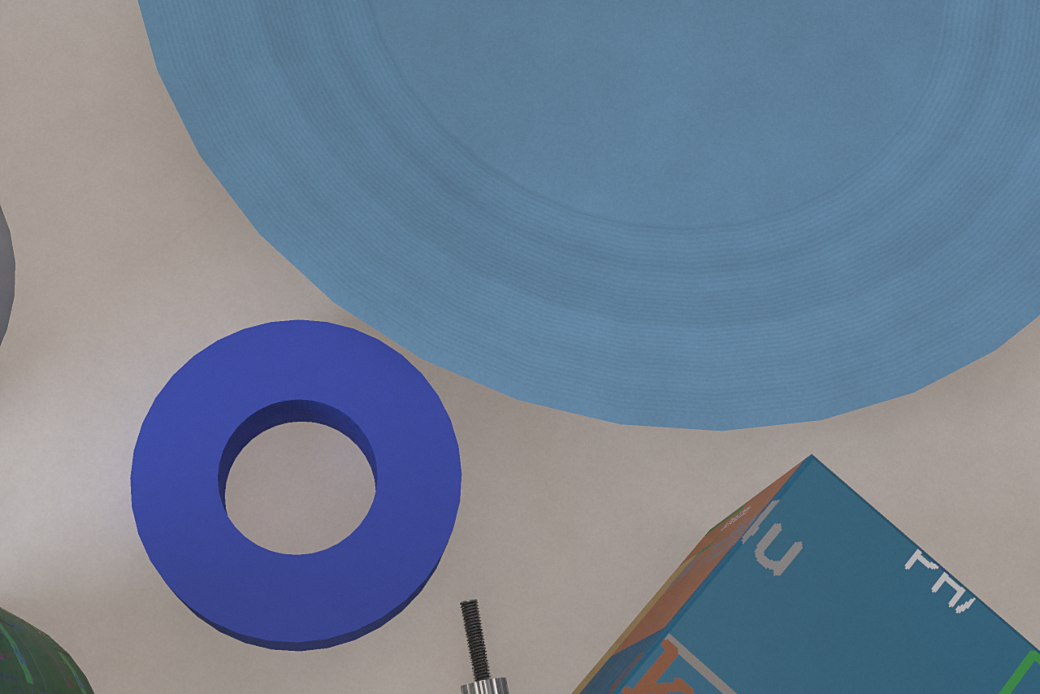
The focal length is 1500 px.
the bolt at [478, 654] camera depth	12.2 inches
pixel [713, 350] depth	12.7 inches
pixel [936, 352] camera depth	12.7 inches
